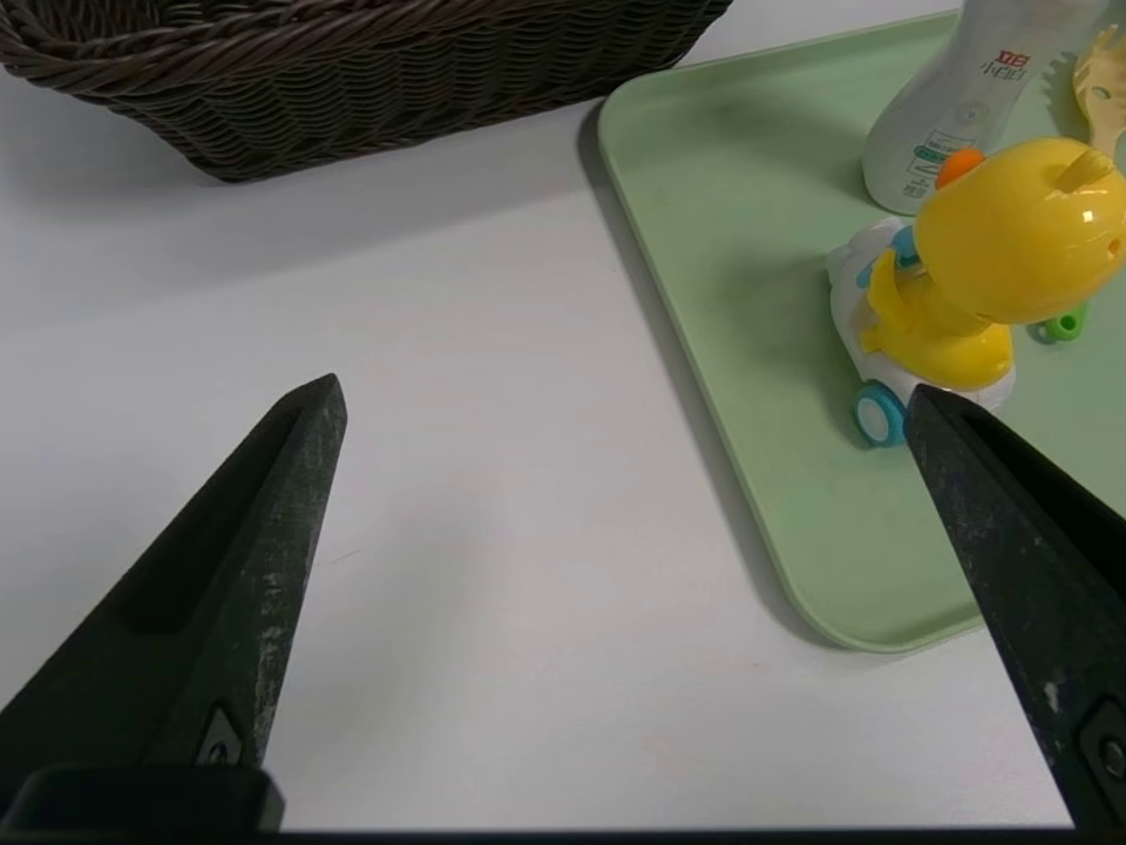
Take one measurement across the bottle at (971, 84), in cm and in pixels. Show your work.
True size ≈ 3.5 cm
Opposite edges: (937, 56), (1009, 115)
Apparent size = sqrt((1009 - 937)^2 + (115 - 56)^2) = 93 px
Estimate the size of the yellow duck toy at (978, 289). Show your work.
True size ≈ 8.7 cm
Opposite edges: (917, 375), (1083, 145)
Apparent size = sqrt((1083 - 917)^2 + (375 - 145)^2) = 284 px
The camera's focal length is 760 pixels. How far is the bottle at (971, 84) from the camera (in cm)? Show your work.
Depth = focal length * true size / apparent size = 760 * 3.5 / 93 = 28.6 cm
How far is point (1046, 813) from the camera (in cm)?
25.1
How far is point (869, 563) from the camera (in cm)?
27.9
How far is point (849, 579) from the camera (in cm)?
27.6
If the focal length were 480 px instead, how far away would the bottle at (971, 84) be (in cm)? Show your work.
Depth = focal length * true size / apparent size = 480 * 3.5 / 93 = 18.1 cm
